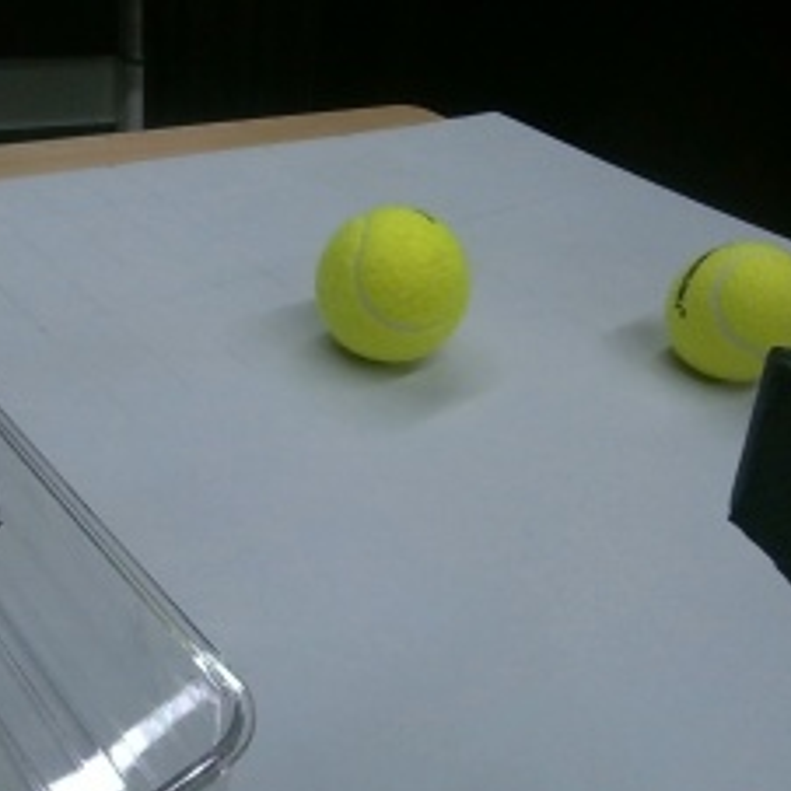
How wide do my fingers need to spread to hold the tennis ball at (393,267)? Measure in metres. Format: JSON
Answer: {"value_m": 0.062}
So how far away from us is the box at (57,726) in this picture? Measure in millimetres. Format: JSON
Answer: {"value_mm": 185}
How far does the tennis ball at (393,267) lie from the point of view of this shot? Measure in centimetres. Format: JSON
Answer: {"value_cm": 30.1}
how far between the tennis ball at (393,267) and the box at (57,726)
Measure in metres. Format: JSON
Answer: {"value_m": 0.201}
